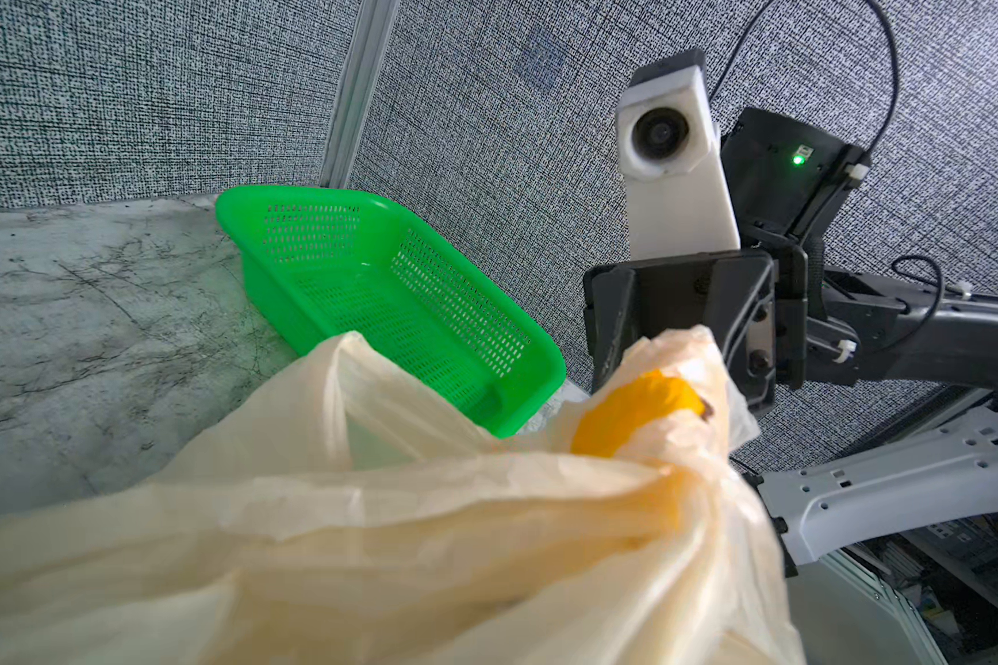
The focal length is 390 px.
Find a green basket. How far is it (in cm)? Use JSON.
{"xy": [347, 266], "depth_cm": 55.5}
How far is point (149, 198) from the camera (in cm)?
48.3
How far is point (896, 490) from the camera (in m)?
0.311
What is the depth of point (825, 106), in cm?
48.5
